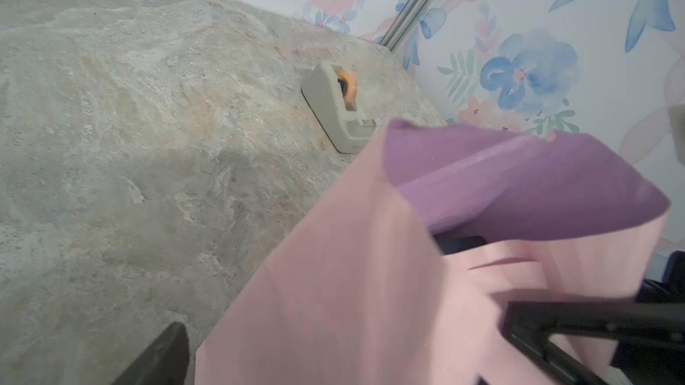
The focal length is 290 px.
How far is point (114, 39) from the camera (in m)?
0.305
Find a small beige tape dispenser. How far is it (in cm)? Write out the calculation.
Position in the image: (329, 89)
Opposite edges: (318, 119), (355, 97)
Span in pixels = sqrt((355 - 318)^2 + (119 - 97)^2) = 43 px
True span: about 5.6 cm
Depth = focal length * true span / span in pixels = 290 * 5.6 / 43 = 37.8 cm
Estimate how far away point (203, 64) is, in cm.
35.1
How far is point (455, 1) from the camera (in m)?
0.650
